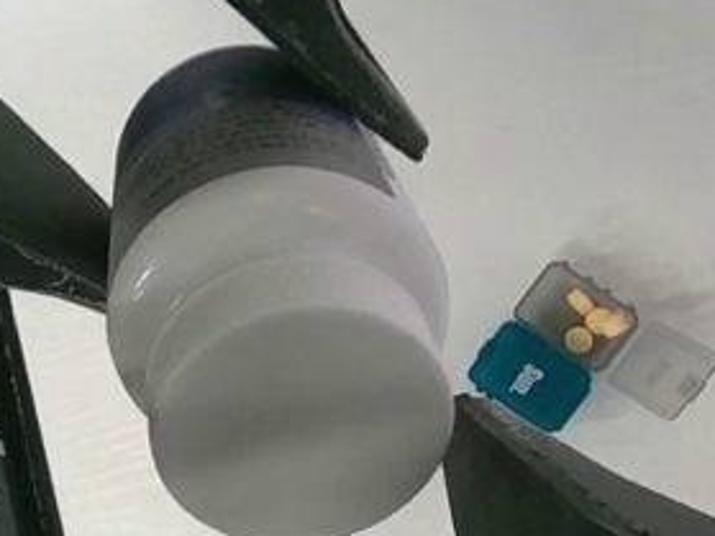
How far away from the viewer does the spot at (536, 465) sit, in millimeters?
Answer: I'd say 117 millimeters.
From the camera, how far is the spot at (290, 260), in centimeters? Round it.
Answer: Roughly 13 centimeters from the viewpoint.
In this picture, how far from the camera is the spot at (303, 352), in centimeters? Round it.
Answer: It's about 12 centimeters away.
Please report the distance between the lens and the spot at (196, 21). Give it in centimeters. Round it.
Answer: It's roughly 44 centimeters from the lens.
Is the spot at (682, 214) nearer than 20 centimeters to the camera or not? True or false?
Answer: false
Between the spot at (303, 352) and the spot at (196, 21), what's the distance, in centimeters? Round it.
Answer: Just about 34 centimeters.
